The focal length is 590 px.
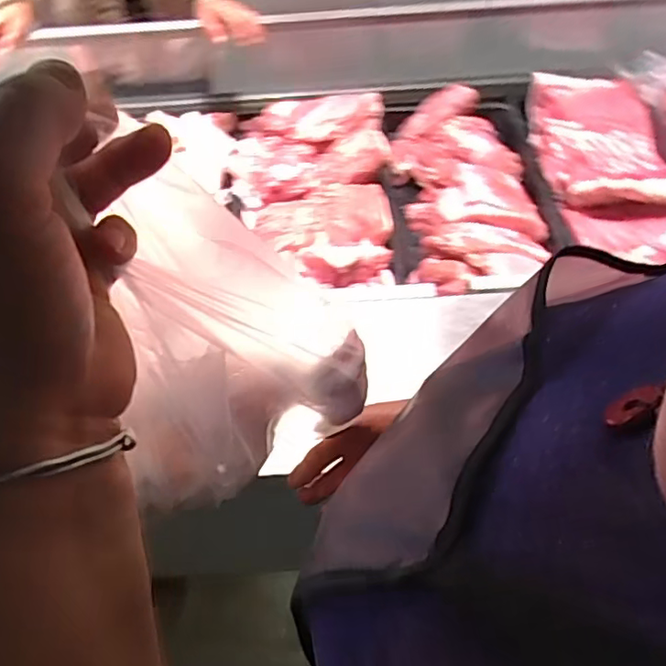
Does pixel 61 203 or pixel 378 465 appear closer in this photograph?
pixel 61 203

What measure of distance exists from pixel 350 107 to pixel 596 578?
1257 mm

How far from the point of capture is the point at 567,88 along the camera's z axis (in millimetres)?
1340

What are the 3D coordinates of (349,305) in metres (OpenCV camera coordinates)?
(0.020, -0.035, 0.761)

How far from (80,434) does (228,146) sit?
117.9 cm

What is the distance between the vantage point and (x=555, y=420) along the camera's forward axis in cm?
25.7

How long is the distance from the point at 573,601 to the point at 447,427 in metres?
0.131

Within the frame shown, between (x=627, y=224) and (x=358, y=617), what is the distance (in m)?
1.098

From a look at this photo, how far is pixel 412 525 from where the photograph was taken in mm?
245

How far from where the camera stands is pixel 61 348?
0.148 metres

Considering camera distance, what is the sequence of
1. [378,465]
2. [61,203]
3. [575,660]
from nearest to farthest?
1. [575,660]
2. [61,203]
3. [378,465]

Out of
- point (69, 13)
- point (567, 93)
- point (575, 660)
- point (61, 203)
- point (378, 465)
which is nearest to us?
point (575, 660)

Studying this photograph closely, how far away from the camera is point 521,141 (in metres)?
1.366

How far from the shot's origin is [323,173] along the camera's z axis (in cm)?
122.2

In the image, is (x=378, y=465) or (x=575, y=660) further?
(x=378, y=465)

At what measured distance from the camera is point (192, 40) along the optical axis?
121.5 cm

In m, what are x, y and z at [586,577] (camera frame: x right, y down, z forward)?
(0.075, 0.073, 0.181)

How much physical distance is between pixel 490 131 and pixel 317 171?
1.282 feet

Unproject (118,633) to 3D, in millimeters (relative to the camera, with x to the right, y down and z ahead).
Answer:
(-64, 90, 170)

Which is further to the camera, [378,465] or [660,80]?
[660,80]

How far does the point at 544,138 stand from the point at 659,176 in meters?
0.249

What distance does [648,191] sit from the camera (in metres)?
1.139

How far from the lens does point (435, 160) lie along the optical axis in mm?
1276
